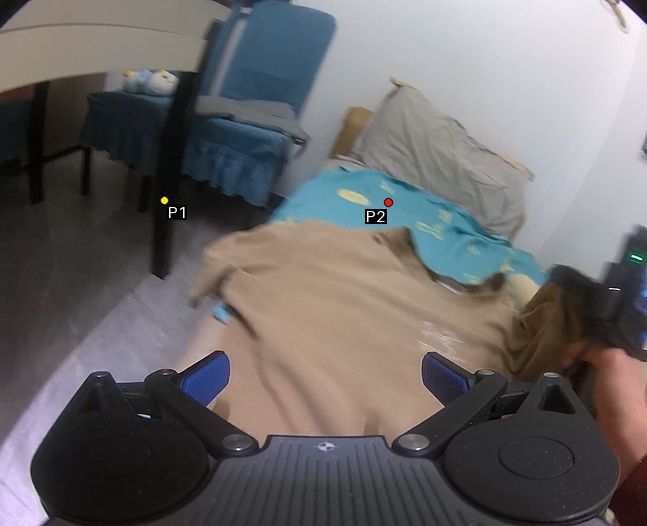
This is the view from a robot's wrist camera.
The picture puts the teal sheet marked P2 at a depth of 28.6 inches.
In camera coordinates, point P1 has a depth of 26.9 inches.
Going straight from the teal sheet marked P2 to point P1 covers 22.7 inches.
